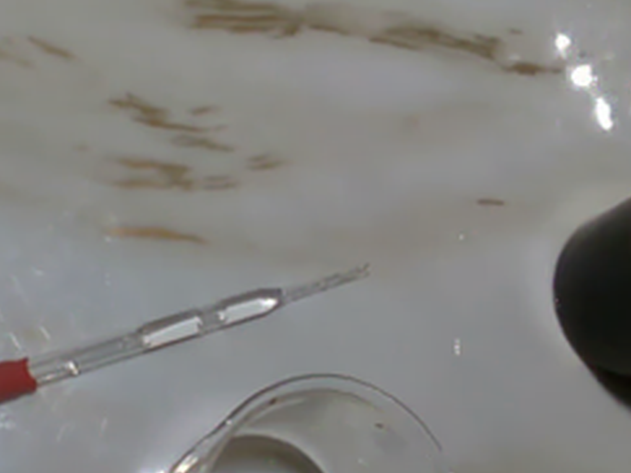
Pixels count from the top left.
Operator: what depth is the dish at 289,450 at
If it isn't there, say 'None'.
Robot: 32.6 cm
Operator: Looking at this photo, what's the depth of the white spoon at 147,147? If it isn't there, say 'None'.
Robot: None
